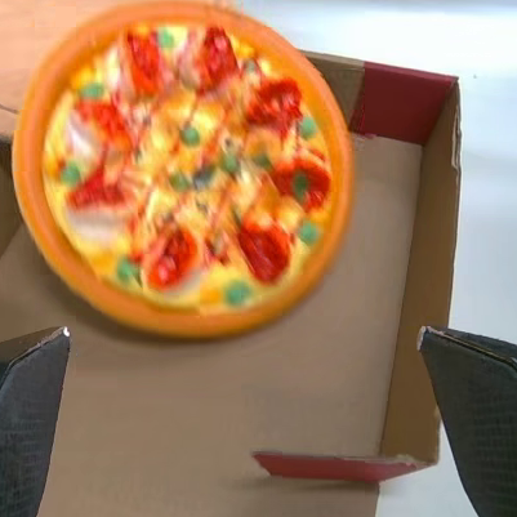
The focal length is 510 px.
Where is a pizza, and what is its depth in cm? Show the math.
Location: (183, 168)
Opposite edges: (13, 170), (350, 170)
Apparent size = 350 - 13 = 337 px
Actual size: about 16.3 cm
Distance from the camera = focal length * actual size / apparent size = 510 * 16.3 / 337 = 24.7 cm
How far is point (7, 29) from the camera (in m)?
0.276
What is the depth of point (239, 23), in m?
0.257
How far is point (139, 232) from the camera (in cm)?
24.1
